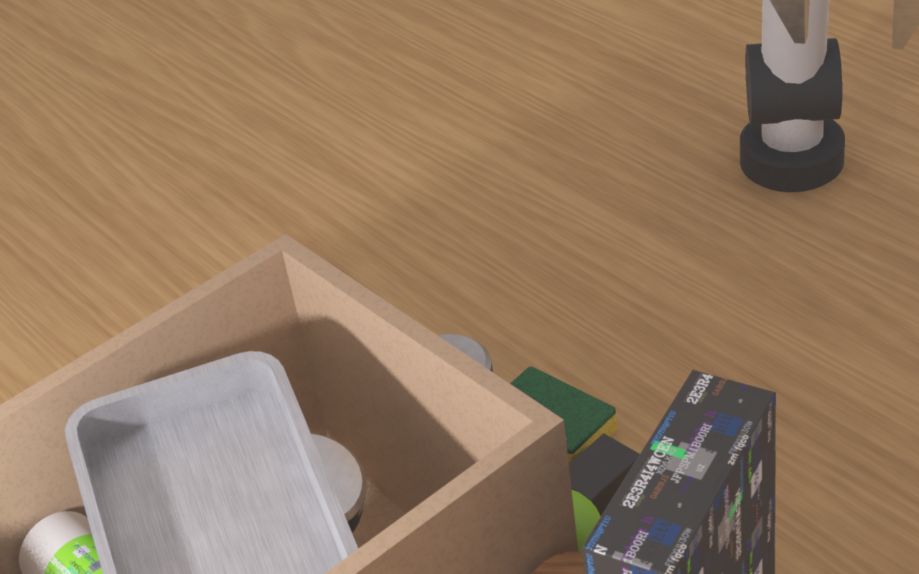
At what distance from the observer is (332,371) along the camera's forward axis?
4.040ft

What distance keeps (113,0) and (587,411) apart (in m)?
1.00

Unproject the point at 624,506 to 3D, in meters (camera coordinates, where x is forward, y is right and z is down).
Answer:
(0.934, 0.097, 0.128)

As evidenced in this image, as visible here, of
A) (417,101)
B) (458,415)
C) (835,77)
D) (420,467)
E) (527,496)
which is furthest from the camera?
(417,101)

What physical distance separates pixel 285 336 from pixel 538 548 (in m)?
0.29

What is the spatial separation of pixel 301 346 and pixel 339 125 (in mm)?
515

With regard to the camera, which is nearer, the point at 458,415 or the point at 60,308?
the point at 458,415

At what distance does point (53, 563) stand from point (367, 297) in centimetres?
28.4

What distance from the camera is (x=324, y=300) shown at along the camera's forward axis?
117.4 centimetres

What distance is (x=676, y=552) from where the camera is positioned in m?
0.90

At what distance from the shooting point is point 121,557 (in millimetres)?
1045

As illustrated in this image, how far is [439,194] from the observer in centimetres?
159.4

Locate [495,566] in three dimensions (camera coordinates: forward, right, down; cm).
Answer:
(103.3, 2.3, 18.1)

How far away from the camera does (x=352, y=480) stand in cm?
112.1

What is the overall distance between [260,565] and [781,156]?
71.3cm

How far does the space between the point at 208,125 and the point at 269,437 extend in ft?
2.34

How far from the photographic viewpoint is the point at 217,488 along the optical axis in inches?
42.50

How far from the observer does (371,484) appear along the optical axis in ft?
4.23

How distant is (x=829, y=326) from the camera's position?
137.5cm

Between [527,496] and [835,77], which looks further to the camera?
[835,77]

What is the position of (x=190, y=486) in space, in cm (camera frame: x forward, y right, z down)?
(108.2, -18.2, 13.5)

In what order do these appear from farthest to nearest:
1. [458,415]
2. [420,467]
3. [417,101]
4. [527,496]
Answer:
1. [417,101]
2. [420,467]
3. [458,415]
4. [527,496]
